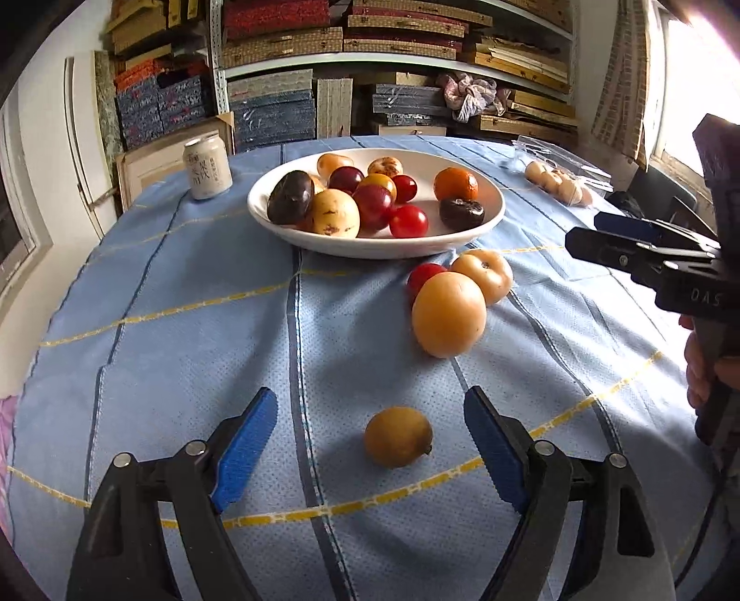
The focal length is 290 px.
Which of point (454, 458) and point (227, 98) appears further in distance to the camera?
point (227, 98)

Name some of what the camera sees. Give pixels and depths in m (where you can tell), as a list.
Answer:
- small yellow fruit [397,436]: 0.106 m
- red tomato [423,276]
- large orange fruit [448,315]: 0.132 m
- white bowl [324,238]: 0.179 m
- pale tomato-like fruit [486,272]: 0.170 m
- white drink can [207,165]: 0.300 m

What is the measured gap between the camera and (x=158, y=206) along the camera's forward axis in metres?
0.34

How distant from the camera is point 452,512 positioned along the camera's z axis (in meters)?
0.10

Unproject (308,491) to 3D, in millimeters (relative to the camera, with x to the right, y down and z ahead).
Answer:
(-28, 79, 107)

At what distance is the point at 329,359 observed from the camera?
157 mm

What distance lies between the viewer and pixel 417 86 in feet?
3.55

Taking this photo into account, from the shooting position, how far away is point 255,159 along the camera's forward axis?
468 mm

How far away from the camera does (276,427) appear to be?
5.05 inches

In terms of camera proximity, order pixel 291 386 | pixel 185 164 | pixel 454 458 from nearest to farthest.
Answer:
1. pixel 454 458
2. pixel 291 386
3. pixel 185 164

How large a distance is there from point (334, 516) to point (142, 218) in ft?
1.53

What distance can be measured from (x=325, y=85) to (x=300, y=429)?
54.71 inches

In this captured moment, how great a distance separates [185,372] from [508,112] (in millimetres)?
1613

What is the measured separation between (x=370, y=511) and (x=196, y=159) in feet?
1.37

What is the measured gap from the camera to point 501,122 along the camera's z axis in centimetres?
105.6

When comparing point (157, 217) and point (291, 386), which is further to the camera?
point (157, 217)

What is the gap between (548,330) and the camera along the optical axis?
173mm

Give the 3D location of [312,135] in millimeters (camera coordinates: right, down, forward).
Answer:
(-279, -844, 1131)
